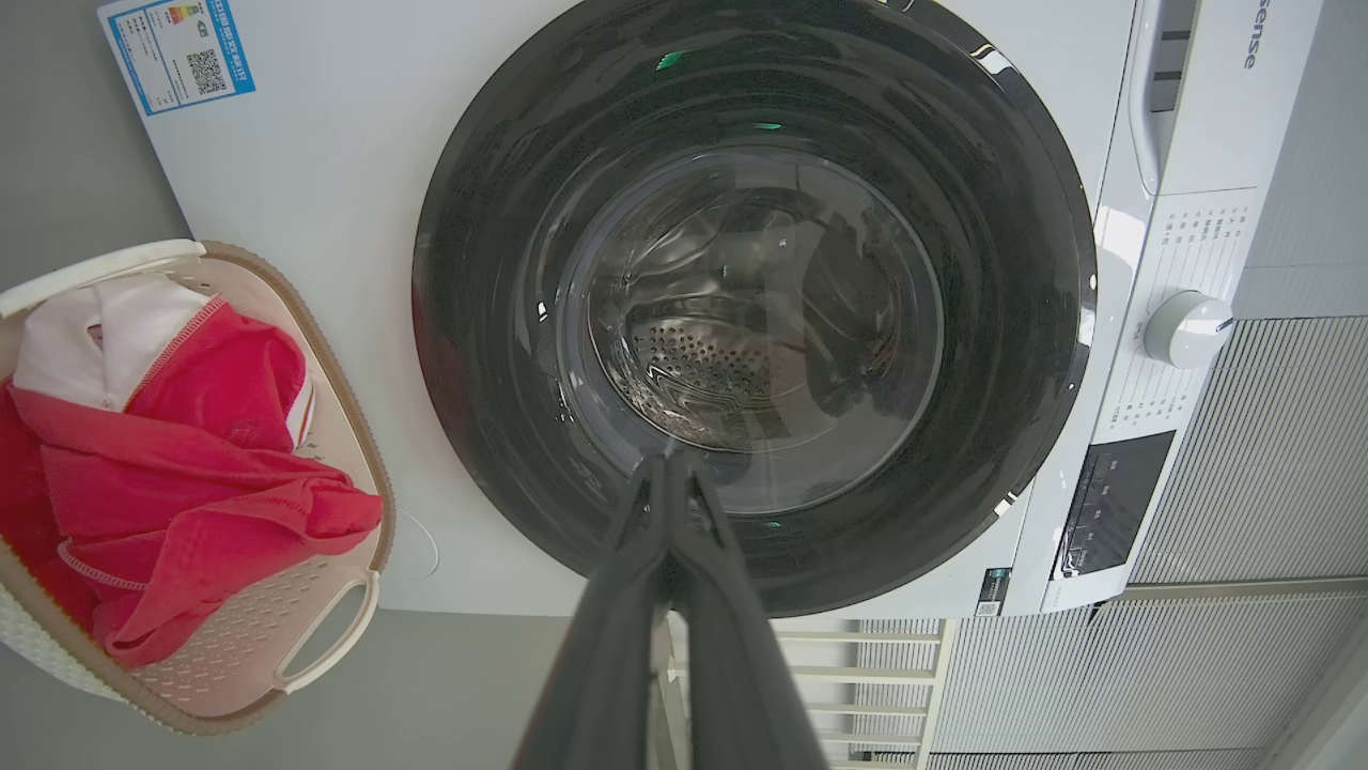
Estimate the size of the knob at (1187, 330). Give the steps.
Actual size ≈ 5.2 cm
Endpoints: (1174, 366), (1202, 294)
Apparent size = √((1202 - 1174)² + (366 - 294)²) = 77 px
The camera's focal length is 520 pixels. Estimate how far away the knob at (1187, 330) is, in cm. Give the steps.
Depth = focal length · actual size / apparent size = 520 · 5.2 / 77 = 35.1 cm
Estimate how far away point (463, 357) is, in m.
0.366
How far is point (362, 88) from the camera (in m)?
0.327
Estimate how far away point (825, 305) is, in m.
0.384
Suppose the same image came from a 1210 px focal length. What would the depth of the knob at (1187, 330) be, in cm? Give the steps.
Depth = focal length · actual size / apparent size = 1210 · 5.2 / 77 = 81.7 cm
